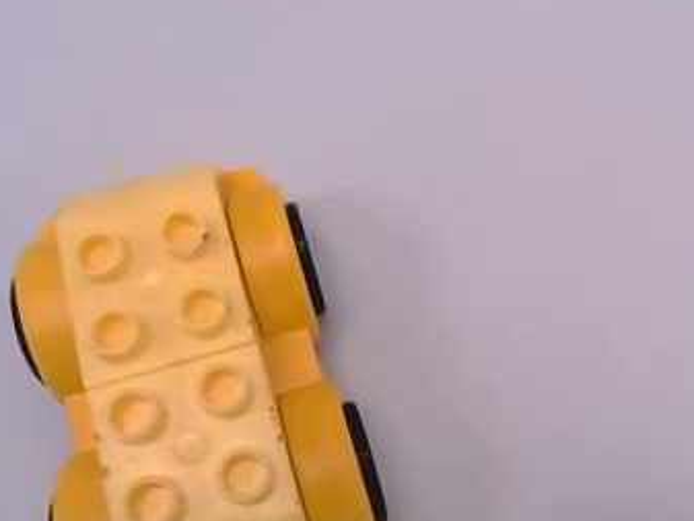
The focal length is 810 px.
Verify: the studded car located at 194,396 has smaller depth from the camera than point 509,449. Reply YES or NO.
YES

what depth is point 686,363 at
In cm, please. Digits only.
18.8

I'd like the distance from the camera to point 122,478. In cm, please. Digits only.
14.6

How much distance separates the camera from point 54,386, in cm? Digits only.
17.0

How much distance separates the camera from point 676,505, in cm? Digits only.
17.5

